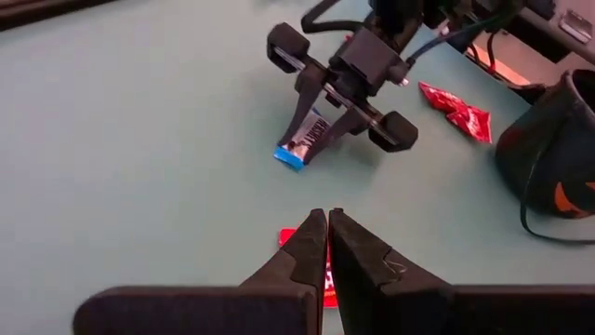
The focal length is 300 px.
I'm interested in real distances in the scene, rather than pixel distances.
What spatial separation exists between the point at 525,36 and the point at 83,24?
2.984 ft

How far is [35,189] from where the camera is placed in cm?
23.4

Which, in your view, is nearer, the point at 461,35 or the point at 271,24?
the point at 271,24

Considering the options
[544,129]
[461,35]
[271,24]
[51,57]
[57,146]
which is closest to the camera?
[57,146]

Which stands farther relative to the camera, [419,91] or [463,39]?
[463,39]

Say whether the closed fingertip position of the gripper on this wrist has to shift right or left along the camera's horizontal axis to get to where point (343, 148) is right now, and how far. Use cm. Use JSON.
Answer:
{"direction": "right", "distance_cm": 4.2}

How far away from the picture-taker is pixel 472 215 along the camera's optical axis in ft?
1.220

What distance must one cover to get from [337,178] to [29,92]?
309 millimetres

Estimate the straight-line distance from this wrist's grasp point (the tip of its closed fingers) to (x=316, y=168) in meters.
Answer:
0.225

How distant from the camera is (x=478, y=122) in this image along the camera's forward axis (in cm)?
47.0

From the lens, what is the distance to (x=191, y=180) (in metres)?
0.280

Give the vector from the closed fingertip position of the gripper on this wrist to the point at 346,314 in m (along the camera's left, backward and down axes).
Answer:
(-0.002, 0.028, 0.020)

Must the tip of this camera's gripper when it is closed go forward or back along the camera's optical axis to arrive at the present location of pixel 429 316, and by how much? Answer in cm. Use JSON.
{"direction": "back", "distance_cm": 7.0}

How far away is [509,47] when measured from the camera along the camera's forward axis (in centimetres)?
69.7

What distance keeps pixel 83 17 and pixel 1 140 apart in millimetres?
183

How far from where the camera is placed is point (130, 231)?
9.44 inches

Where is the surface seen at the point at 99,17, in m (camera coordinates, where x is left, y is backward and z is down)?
(0.239, -0.353, -0.182)

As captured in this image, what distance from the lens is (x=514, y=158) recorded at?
1.330 feet

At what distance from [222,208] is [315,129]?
13.2 cm

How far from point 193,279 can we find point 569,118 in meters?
0.429

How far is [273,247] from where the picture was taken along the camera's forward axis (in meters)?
0.270

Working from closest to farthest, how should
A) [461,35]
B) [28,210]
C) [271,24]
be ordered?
[28,210]
[271,24]
[461,35]

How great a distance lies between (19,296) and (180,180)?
0.132 meters

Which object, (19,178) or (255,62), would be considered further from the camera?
(255,62)

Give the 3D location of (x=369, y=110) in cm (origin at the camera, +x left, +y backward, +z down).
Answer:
(-7.0, -30.4, -6.1)

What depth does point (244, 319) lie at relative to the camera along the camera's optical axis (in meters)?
0.036

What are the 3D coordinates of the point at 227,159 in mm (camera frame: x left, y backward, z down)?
(73, -304, -11)
